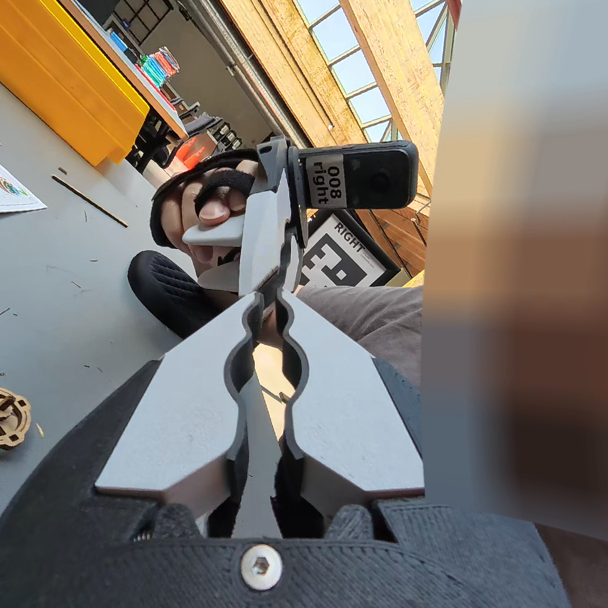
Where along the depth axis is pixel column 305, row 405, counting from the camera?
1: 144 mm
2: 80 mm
2: 80 mm
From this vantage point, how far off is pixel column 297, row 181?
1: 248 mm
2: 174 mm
1: 248 mm
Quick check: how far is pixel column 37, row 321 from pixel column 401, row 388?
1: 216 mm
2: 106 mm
1: 216 mm
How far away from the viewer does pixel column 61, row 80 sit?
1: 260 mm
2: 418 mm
2: 418 mm
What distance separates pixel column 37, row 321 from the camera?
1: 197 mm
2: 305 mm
1: 197 mm
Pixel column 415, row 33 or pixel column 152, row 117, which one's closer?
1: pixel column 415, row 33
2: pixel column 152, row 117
2: pixel column 152, row 117
